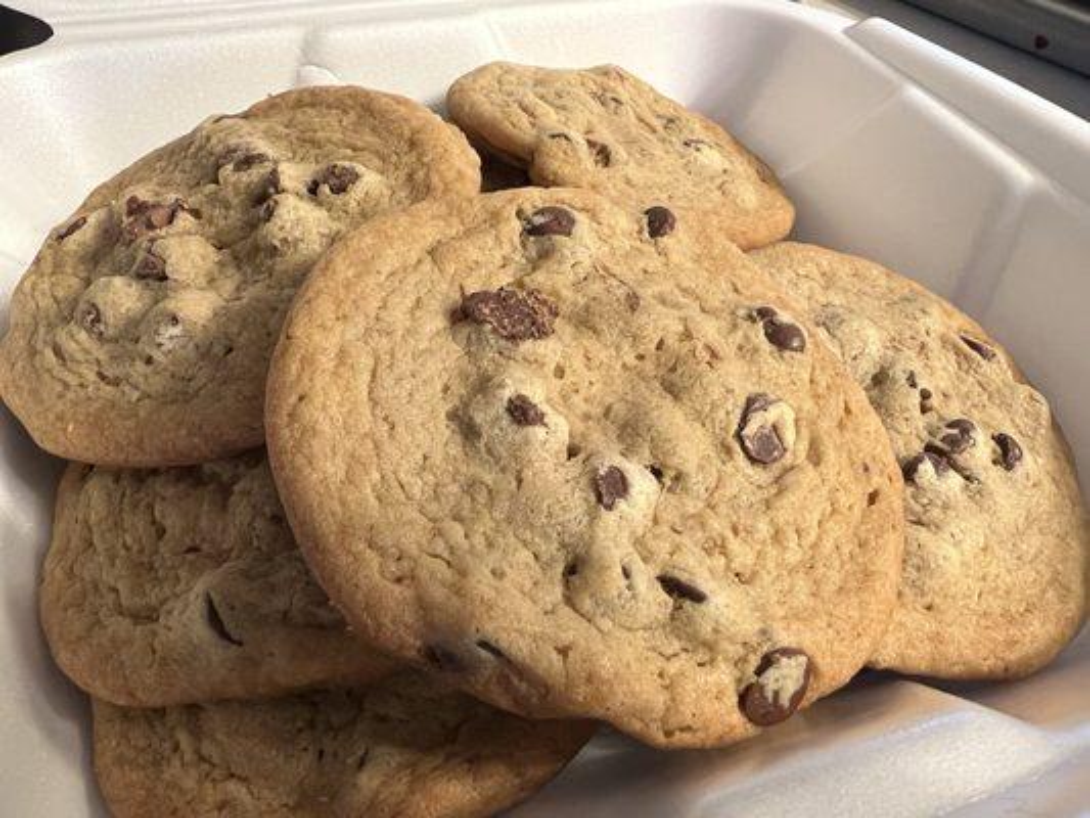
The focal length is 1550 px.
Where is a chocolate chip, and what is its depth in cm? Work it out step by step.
Pixel: (512, 313)
Endpoints: (463, 305), (555, 320)
Apparent size = sqrt((555 - 463)^2 + (320 - 305)^2) = 93 px
Physical size: about 1.2 cm
Depth = focal length * physical size / apparent size = 1550 * 1.2 / 93 = 20.0 cm
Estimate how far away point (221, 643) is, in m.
0.20
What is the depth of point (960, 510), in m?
0.22
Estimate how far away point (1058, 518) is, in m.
0.23
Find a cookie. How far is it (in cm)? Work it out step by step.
Pixel: (581, 465)
Endpoints: (293, 311), (882, 624)
Apparent size = sqrt((882 - 293)^2 + (624 - 311)^2) = 667 px
Physical size: about 8.4 cm
Depth = focal length * physical size / apparent size = 1550 * 8.4 / 667 = 19.5 cm
